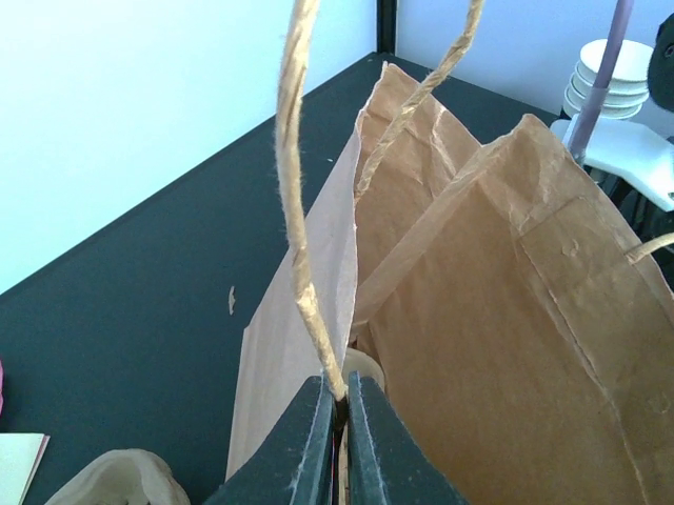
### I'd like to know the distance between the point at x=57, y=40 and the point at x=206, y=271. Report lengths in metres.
0.302 m

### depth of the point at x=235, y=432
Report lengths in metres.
0.371 m

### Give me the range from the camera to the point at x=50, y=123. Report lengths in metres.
0.480 m

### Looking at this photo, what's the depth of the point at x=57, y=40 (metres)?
0.446 m

